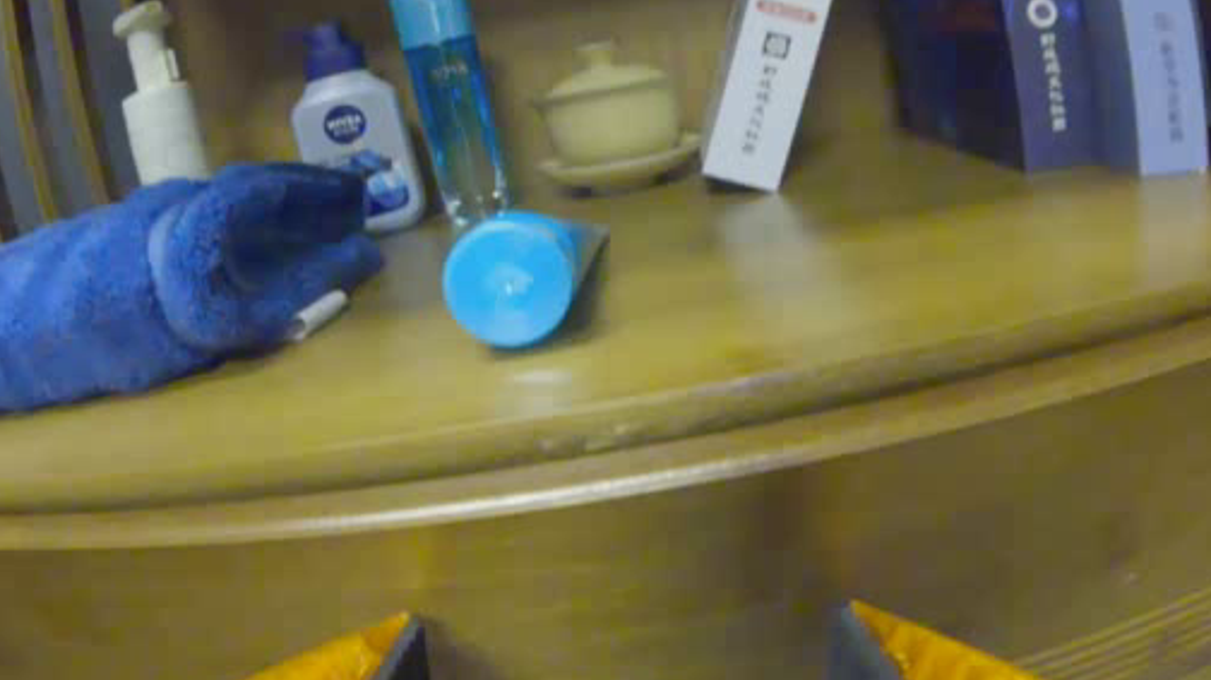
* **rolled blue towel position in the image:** (128, 289)
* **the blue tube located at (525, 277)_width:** 0.033 m
